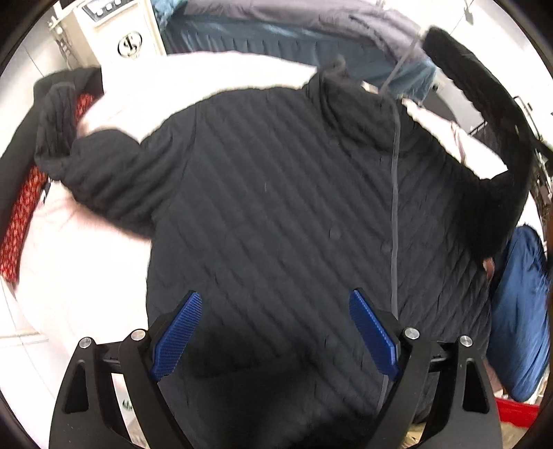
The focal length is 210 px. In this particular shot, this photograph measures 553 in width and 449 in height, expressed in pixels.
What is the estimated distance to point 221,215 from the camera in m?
0.232

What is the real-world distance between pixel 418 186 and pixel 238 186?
0.868 feet

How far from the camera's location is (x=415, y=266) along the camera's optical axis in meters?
0.247

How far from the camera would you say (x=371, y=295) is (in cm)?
23.1

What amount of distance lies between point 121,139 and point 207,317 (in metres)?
0.228

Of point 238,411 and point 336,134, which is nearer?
point 238,411

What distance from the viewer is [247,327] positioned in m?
0.210

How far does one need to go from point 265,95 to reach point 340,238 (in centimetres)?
24.0

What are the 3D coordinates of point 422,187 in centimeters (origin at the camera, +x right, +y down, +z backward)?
(22.8, -7.1, -26.6)

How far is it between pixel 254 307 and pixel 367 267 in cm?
14.3

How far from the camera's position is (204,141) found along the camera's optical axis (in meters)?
0.244

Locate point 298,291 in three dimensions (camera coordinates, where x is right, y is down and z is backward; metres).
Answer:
(0.025, 0.064, -0.225)

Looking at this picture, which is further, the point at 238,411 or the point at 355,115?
the point at 355,115

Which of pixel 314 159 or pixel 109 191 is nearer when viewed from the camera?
pixel 109 191

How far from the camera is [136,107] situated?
0.285 metres

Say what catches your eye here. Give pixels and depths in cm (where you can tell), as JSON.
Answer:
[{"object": "pink cover", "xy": [86, 276]}, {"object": "dark quilted jacket", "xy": [277, 207], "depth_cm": 24.7}]

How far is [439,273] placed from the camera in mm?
242

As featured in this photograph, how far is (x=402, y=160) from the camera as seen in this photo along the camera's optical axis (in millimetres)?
269
